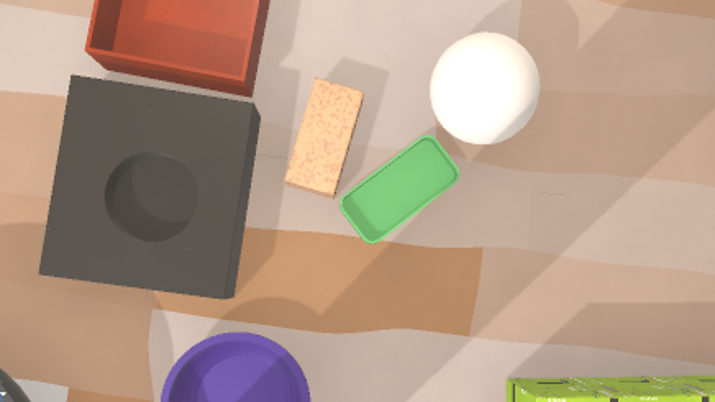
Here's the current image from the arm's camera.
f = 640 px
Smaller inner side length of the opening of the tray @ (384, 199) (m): 0.034 m
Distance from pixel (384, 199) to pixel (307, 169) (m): 0.056 m
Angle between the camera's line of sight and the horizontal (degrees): 83 deg
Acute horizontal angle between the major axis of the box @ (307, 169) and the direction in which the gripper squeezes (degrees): 72 deg
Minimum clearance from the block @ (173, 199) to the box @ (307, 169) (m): 0.023 m
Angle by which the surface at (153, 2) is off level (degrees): 0 deg
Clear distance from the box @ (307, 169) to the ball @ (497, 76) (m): 0.041 m
